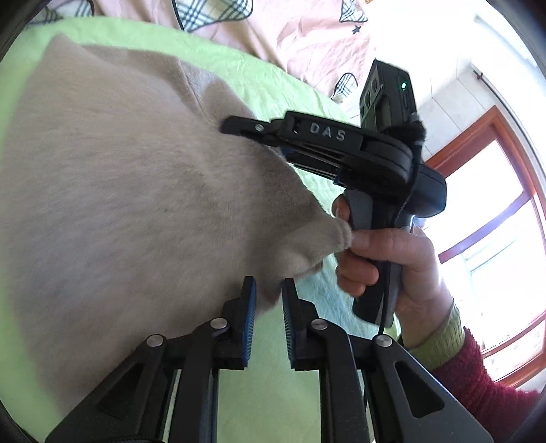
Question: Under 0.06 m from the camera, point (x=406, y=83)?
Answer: Nope

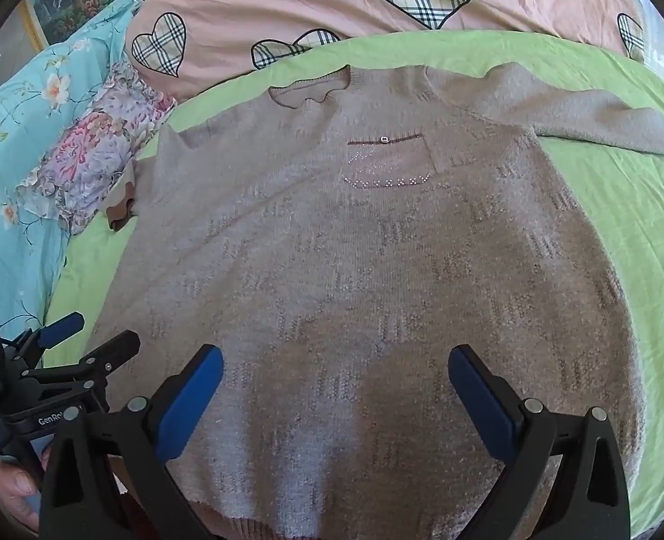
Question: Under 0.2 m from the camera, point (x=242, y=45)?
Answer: Nope

